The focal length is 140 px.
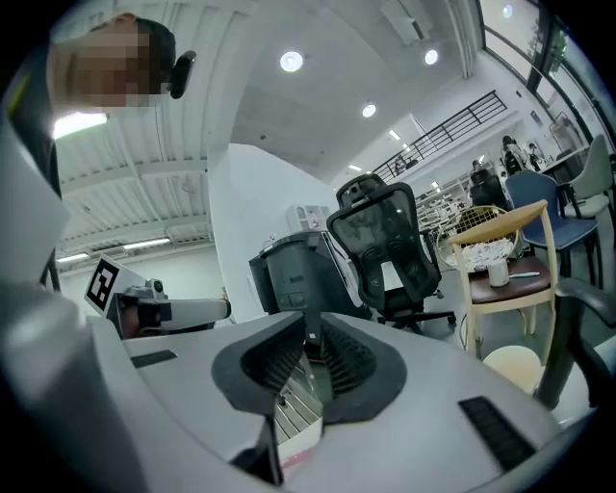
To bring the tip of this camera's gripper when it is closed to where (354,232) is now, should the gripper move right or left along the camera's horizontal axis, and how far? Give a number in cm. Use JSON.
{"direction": "right", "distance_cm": 27.1}

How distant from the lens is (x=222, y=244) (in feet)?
3.759

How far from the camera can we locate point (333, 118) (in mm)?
4481

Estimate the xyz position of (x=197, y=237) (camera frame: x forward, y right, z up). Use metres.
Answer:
(3.686, -3.326, 0.108)

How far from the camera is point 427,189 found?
14.969 ft

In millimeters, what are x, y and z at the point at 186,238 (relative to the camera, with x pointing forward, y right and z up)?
(3453, -3571, 77)

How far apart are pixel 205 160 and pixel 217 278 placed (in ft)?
10.607

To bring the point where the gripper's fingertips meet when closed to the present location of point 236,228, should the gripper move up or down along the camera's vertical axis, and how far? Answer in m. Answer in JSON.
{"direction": "up", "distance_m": 0.167}

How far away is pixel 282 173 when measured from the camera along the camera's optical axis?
10.000ft

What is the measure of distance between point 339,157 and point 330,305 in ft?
22.720

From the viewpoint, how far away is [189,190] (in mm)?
2038

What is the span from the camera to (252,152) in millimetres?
2771

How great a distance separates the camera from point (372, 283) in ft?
2.805

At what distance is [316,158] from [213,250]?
5.799 metres

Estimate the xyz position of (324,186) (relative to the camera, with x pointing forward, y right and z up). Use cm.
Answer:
(378.9, 40.0, 148.4)

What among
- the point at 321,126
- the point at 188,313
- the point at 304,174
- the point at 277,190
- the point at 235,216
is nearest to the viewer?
the point at 188,313

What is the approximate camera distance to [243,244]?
1249 mm

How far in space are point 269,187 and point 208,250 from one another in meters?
2.837

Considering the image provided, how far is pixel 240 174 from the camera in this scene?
2.391 m

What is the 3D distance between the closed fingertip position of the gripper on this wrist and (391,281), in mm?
778

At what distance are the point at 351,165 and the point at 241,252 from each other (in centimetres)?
712.6

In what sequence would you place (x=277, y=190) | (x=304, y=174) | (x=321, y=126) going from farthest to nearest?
1. (x=321, y=126)
2. (x=304, y=174)
3. (x=277, y=190)

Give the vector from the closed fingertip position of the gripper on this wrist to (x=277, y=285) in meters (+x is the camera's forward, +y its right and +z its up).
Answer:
(1.097, -0.271, -0.330)

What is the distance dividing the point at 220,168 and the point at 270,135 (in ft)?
15.065

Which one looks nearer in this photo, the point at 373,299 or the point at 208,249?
the point at 373,299

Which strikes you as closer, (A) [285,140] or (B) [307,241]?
(B) [307,241]

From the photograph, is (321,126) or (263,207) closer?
(263,207)
